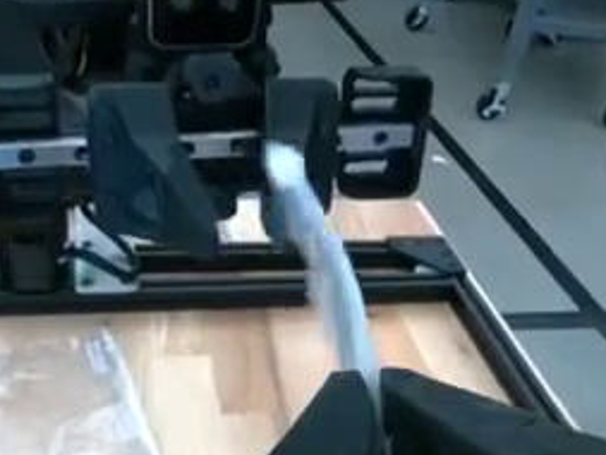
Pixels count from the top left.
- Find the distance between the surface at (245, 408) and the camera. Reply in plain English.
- Around 0.6 m.
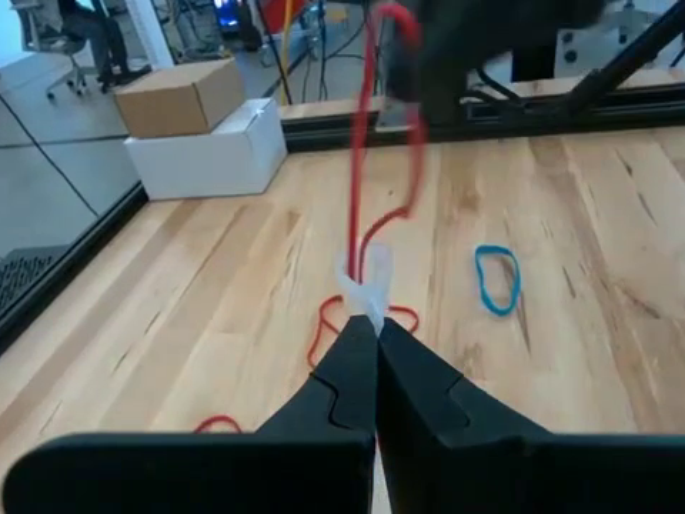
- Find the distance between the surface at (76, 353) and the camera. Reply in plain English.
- Around 0.4 m.
